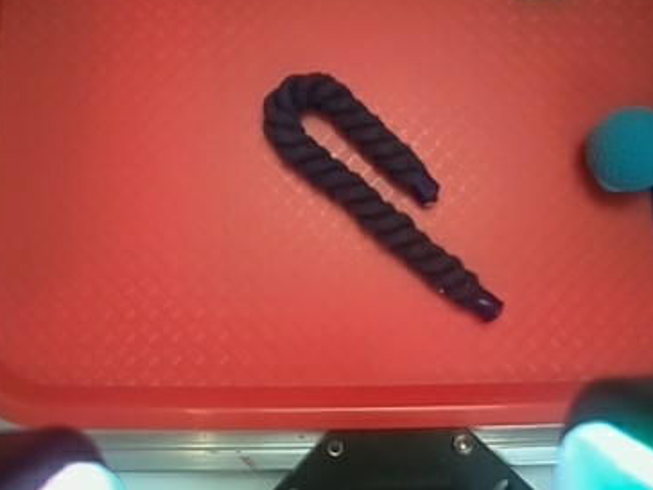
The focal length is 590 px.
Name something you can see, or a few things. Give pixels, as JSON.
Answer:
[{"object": "tray", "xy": [345, 401]}]

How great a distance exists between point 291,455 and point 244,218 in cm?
11.9

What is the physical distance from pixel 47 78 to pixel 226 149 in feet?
0.336

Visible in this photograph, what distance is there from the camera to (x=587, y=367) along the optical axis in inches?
11.32

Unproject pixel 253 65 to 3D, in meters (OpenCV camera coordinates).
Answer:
(-0.038, -0.093, 0.308)

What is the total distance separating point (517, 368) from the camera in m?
0.289

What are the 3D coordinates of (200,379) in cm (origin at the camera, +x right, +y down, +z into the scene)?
(-6.2, 6.6, 29.0)

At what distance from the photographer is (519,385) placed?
286 millimetres

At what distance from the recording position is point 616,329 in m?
0.290

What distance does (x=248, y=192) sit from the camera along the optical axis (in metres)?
0.300

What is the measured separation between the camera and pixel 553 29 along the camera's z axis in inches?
12.12

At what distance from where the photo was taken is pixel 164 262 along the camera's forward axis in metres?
0.297

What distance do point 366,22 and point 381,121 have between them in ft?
0.178

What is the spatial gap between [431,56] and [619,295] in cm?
15.6

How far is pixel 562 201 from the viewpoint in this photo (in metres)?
0.297
